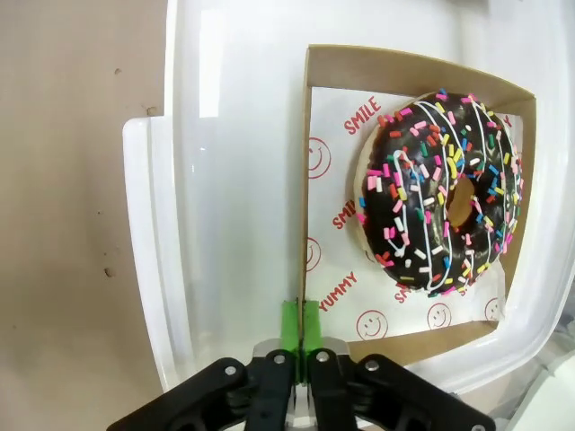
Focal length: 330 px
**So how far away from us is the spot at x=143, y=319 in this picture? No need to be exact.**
15cm

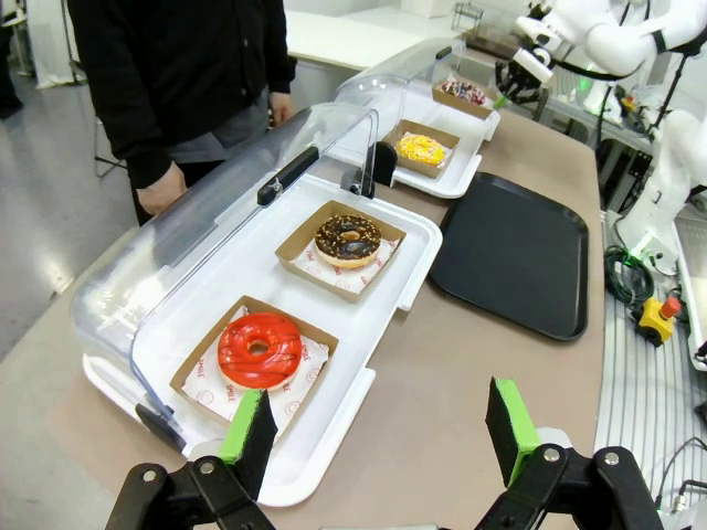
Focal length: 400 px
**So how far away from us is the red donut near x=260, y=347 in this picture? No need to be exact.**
43cm

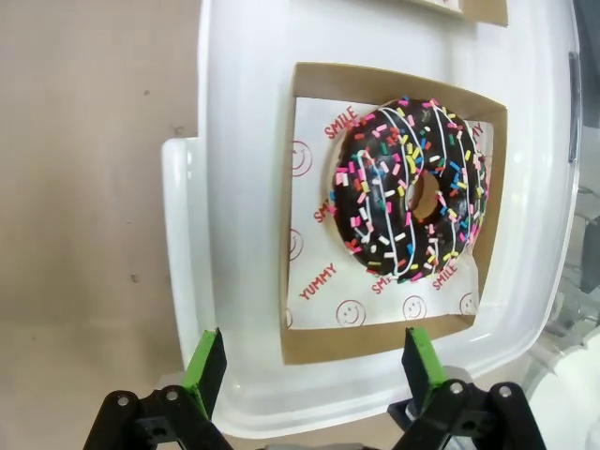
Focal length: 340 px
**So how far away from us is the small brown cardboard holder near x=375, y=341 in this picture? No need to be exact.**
18cm

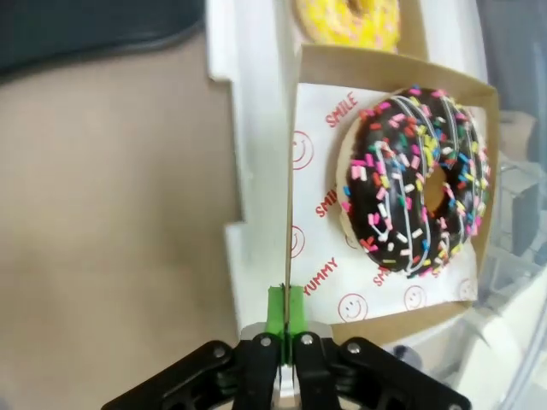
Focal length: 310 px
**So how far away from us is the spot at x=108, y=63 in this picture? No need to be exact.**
18cm

